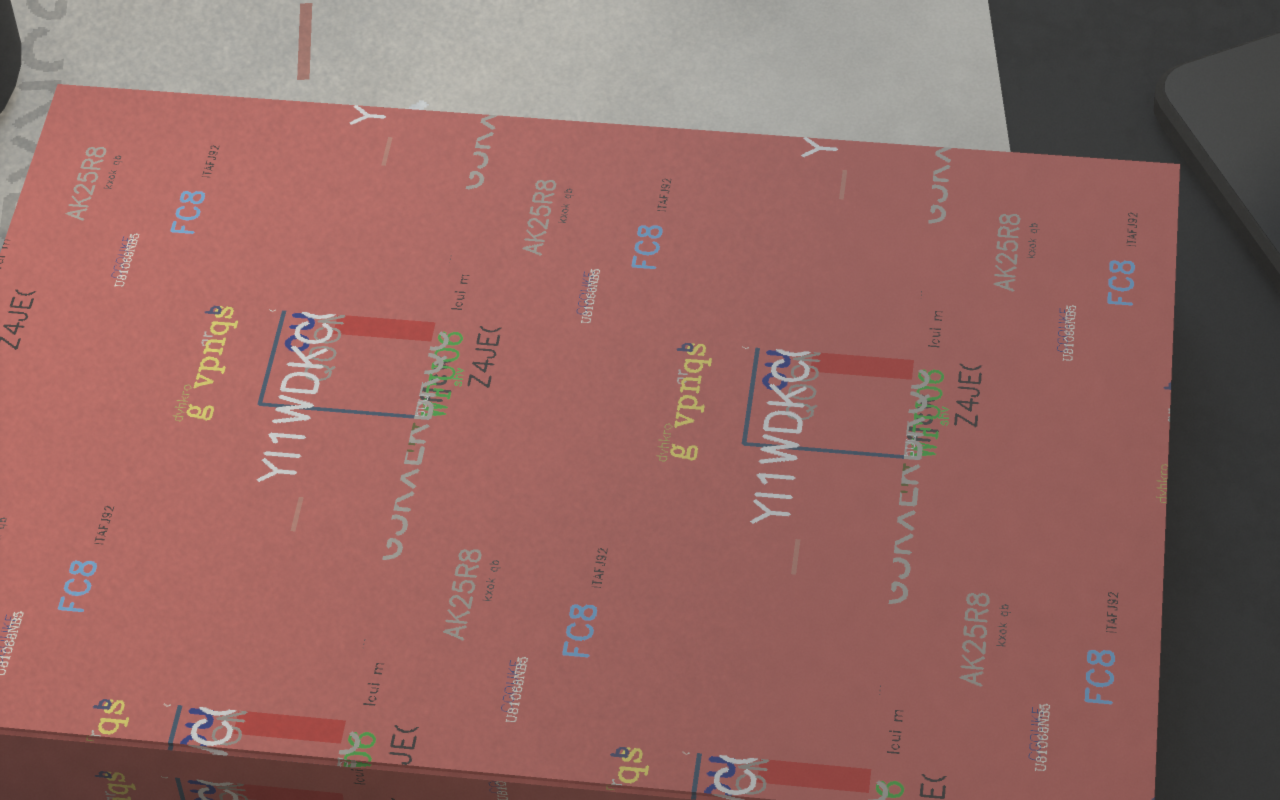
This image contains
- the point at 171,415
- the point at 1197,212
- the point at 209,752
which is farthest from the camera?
the point at 1197,212

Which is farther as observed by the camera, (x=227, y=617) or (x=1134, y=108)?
(x=1134, y=108)

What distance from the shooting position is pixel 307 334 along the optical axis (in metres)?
0.680

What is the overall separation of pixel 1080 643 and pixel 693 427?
0.091 meters

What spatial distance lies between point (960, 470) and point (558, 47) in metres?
0.181

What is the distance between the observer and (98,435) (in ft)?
2.181

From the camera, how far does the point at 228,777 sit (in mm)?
622

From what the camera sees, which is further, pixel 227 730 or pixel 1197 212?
pixel 1197 212

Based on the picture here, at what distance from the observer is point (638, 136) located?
28.04 inches

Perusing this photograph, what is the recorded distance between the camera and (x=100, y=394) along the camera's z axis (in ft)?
2.204

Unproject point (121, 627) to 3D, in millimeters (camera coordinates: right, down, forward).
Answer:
(-100, 44, 635)

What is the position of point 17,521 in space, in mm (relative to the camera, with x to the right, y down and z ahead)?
(-123, 24, 652)

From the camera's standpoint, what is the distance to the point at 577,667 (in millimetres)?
625

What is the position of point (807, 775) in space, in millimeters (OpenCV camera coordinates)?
(31, 69, 608)

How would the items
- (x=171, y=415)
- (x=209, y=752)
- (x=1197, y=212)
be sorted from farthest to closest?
(x=1197, y=212)
(x=171, y=415)
(x=209, y=752)

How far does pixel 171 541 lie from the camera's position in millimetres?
647

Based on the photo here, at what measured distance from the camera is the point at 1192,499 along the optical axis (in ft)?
2.259

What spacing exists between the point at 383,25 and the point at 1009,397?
0.204m

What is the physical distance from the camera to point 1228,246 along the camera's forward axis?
733 millimetres

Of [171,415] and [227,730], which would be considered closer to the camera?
[227,730]

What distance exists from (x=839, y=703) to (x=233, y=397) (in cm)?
14.3

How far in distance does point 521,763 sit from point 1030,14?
25.9cm
